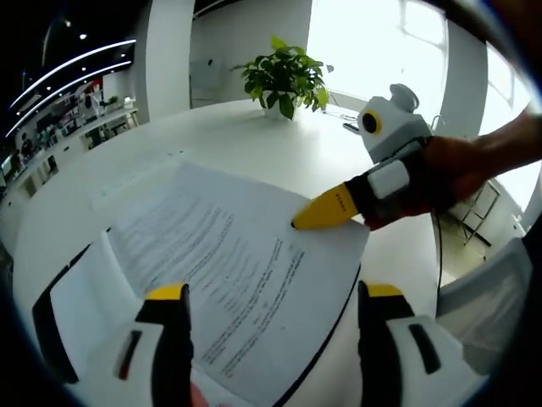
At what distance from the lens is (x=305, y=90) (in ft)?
1.717

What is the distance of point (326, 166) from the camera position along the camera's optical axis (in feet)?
1.279

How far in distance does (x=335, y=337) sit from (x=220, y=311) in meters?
0.112

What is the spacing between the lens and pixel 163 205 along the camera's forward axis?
23.5 centimetres

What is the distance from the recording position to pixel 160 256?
170mm

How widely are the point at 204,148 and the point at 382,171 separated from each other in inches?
16.44

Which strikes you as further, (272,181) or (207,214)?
(272,181)

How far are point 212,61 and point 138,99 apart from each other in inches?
55.13

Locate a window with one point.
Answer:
[356, 43]

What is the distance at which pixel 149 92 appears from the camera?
5.425 feet

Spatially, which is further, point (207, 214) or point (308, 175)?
point (308, 175)

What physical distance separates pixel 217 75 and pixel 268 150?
2.964 m

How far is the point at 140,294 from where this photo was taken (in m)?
0.129

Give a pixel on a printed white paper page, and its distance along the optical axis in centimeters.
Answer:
(212, 264), 17.5 centimeters

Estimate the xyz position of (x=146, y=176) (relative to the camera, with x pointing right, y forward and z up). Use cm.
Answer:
(-27.3, 30.9, 5.8)

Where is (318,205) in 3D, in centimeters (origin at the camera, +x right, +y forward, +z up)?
(3.4, 13.5, -0.1)

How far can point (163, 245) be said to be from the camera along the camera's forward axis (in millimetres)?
182

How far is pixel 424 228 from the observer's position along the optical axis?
0.829 ft

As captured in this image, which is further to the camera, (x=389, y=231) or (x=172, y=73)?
(x=172, y=73)
